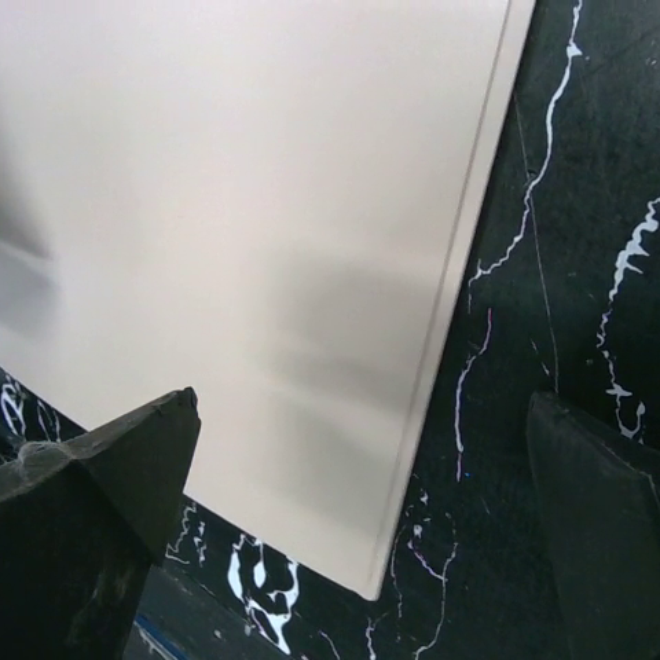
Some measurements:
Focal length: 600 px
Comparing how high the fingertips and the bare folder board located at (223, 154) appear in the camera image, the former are lower.
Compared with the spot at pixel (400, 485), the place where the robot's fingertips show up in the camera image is higher.
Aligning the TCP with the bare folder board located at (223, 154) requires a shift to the left.
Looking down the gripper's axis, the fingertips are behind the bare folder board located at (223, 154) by 8 cm.
